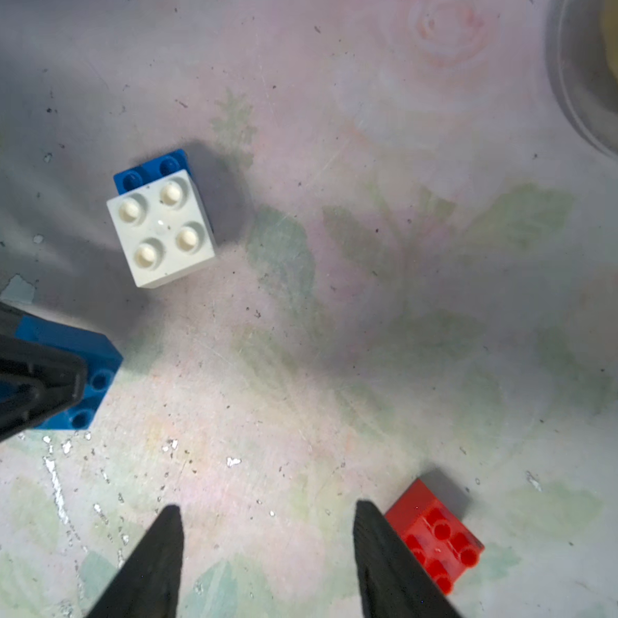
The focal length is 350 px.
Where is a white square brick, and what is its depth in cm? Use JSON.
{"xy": [159, 216], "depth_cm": 13.1}
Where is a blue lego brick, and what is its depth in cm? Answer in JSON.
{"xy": [107, 359], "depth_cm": 13.2}
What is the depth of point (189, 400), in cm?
17.3
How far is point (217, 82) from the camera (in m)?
0.168
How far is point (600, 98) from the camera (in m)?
0.170
